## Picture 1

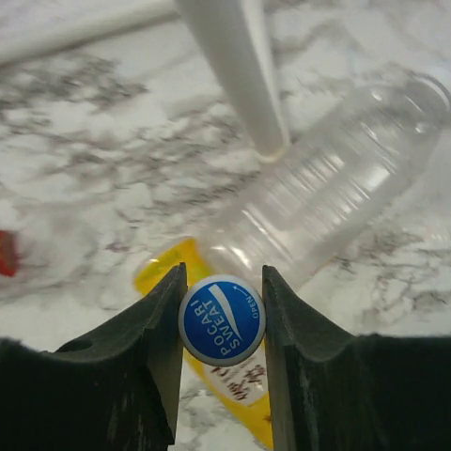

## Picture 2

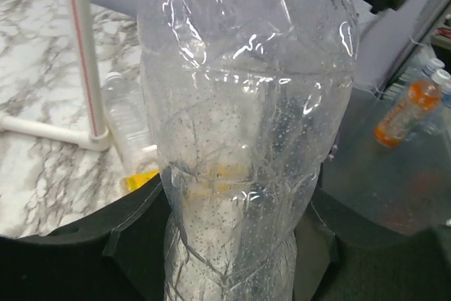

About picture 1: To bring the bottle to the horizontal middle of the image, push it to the left.
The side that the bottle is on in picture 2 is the right.
